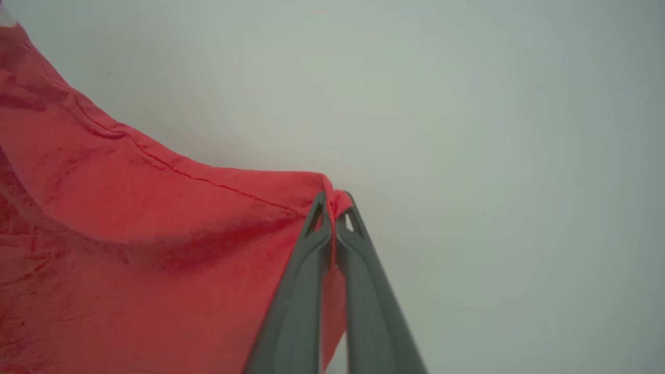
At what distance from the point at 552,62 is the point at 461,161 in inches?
4.88

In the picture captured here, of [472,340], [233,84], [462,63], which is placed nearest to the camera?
[462,63]

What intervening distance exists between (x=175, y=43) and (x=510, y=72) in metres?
0.337

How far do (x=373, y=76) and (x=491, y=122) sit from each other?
121mm

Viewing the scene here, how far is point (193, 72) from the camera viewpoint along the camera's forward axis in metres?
0.284

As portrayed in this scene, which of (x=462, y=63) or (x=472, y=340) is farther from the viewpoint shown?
(x=472, y=340)

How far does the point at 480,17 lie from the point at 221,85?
26.0cm

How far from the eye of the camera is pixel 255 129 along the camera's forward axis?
289mm

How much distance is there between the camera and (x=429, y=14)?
0.708 feet

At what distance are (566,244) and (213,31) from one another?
47.5 centimetres

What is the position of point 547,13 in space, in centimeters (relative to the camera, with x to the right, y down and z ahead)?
(19.8, -15.5, 22.3)

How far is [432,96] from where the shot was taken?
0.745 feet

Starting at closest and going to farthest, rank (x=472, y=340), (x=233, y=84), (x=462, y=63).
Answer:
1. (x=462, y=63)
2. (x=233, y=84)
3. (x=472, y=340)

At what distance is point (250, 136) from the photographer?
295mm

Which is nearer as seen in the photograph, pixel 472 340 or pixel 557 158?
pixel 557 158

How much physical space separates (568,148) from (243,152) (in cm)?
34.7

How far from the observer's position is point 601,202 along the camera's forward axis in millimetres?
269

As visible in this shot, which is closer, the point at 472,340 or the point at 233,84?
the point at 233,84

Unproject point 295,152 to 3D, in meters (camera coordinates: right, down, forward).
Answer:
(-0.040, -0.034, 0.286)

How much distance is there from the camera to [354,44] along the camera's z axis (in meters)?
0.229

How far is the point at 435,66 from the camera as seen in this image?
0.218 meters

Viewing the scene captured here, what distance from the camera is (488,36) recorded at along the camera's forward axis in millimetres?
215

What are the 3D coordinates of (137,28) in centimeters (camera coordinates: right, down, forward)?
(-22.2, -17.6, 28.2)
